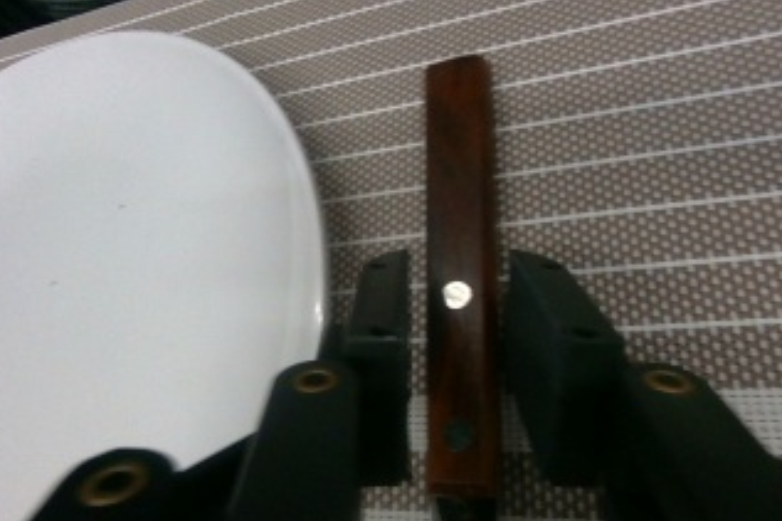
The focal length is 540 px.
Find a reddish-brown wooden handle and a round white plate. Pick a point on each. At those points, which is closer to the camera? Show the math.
Reddish-brown wooden handle: at (460, 112), depth: about 11.1 cm
Round white plate: at (107, 267), depth: about 15.3 cm
Depths: 11.1 < 15.3
Answer: reddish-brown wooden handle
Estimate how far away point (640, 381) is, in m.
0.07
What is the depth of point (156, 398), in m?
0.13
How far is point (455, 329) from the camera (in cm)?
9.1
